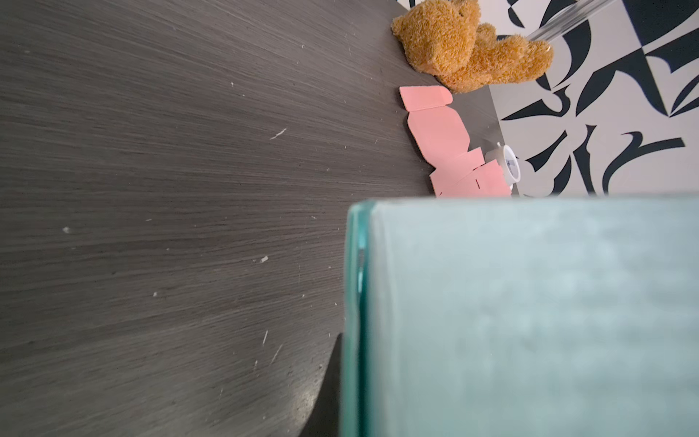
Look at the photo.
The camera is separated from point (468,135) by 523 mm.
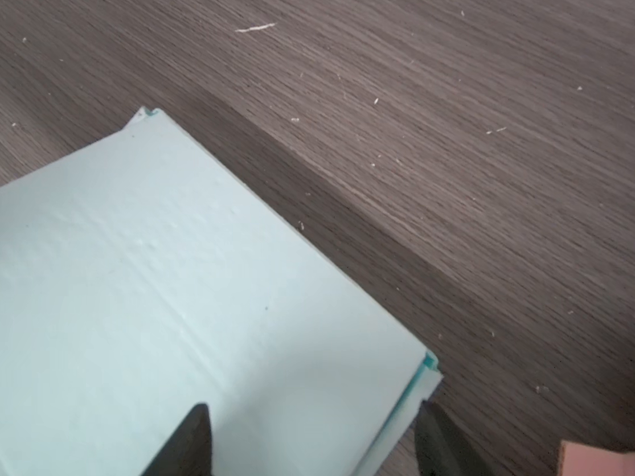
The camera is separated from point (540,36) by 180 mm.
